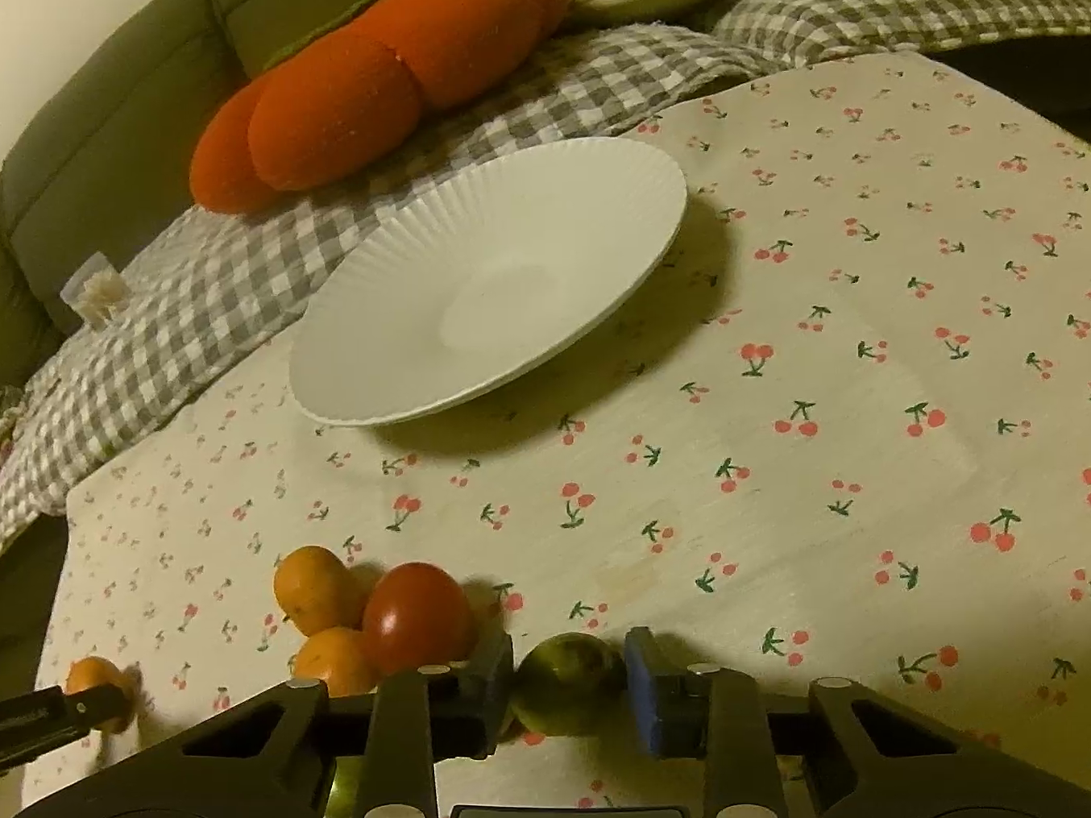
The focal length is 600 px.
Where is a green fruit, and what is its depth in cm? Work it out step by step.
Location: (569, 682)
Edge pixels: (538, 733), (595, 637)
Size in the image = √((595 - 538)² + (733 - 637)²) = 112 px
Real size ≈ 2.7 cm
Distance from the camera = focal length × real size / size in the image = 600 × 2.7 / 112 = 14.5 cm
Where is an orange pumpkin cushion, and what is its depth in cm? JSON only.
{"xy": [340, 103], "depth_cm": 30.6}
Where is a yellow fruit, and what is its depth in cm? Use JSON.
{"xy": [313, 587], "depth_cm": 19.7}
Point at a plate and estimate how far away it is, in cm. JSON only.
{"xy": [511, 259], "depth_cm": 30.6}
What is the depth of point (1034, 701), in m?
0.114
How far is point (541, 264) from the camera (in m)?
0.293
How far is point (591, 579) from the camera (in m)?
0.189
